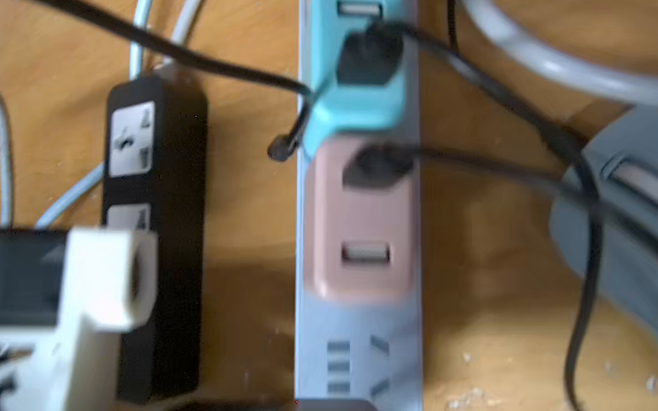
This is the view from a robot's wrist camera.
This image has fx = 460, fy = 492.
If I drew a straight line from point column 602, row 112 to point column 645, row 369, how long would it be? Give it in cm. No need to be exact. I get 8 cm.
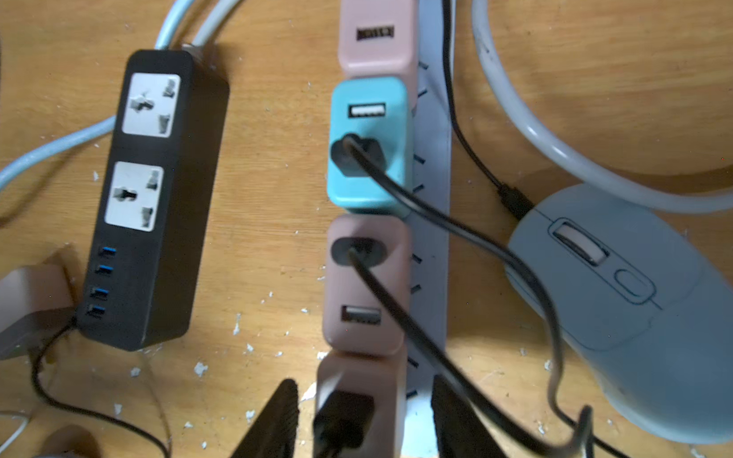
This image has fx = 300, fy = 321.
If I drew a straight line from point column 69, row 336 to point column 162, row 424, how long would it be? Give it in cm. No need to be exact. I get 9 cm.
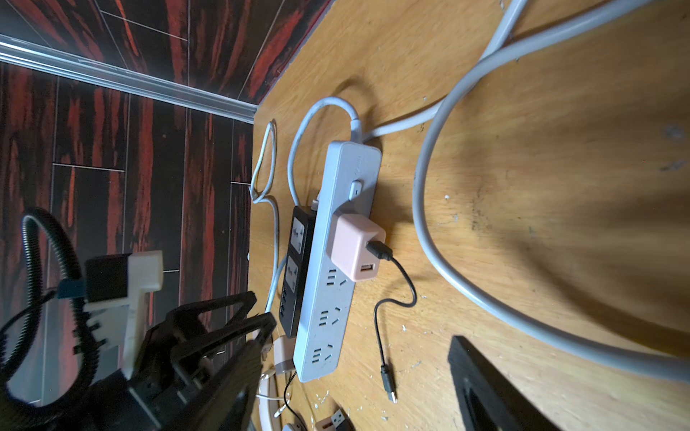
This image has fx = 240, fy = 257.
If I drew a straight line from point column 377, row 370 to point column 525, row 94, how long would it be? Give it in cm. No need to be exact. I get 22 cm.
